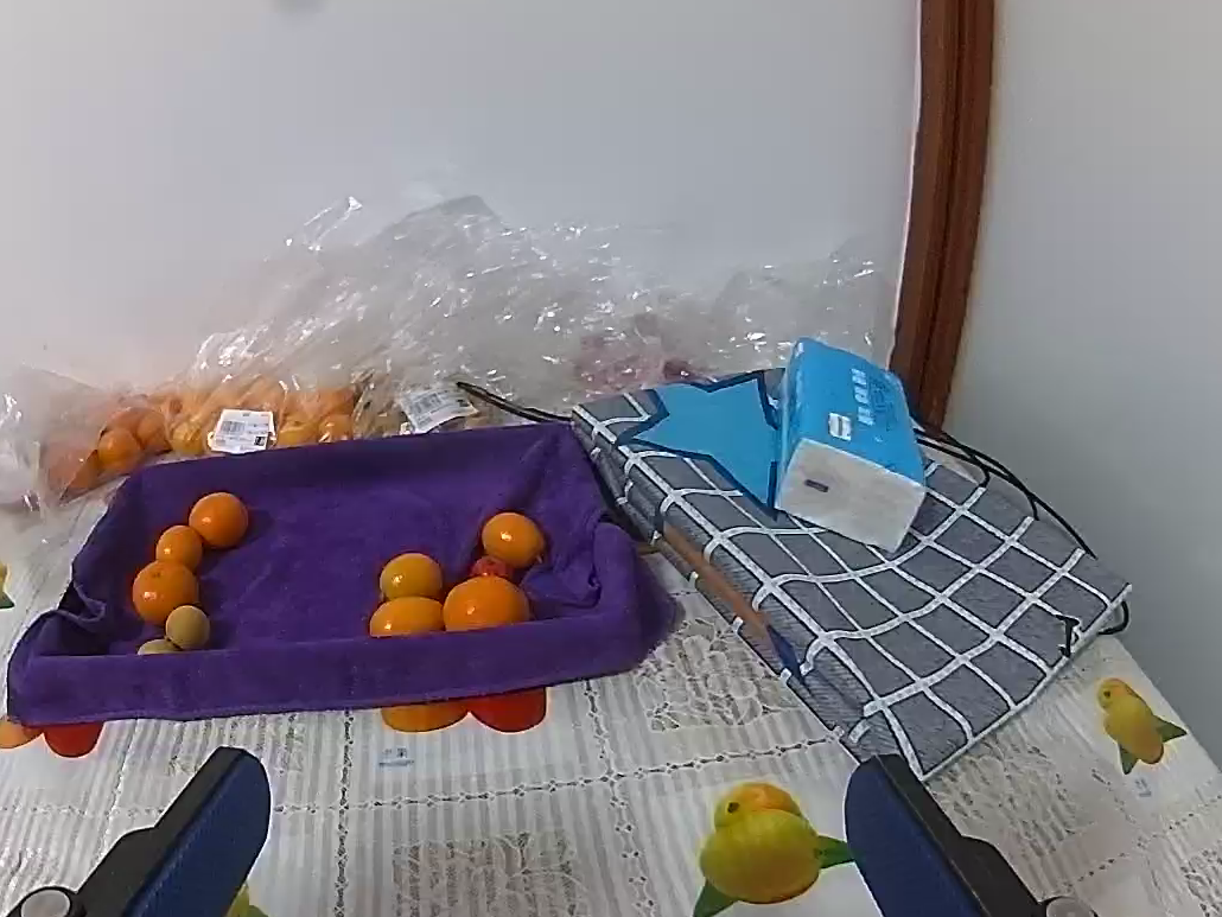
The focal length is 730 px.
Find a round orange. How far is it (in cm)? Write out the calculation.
Location: (481, 600)
Edge pixels: (442, 607), (524, 596)
Span in pixels = √((524 − 442)² + (607 − 596)²) = 83 px
Physical span ≈ 4.2 cm
Distance = focal length × physical span ÷ span in pixels = 730 × 4.2 ÷ 83 = 36.9 cm
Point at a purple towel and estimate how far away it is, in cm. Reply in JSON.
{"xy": [290, 600], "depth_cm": 41.2}
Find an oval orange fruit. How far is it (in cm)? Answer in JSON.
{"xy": [164, 585], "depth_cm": 38.2}
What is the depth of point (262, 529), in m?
0.469
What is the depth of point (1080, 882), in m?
0.246
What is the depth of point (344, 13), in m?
0.460
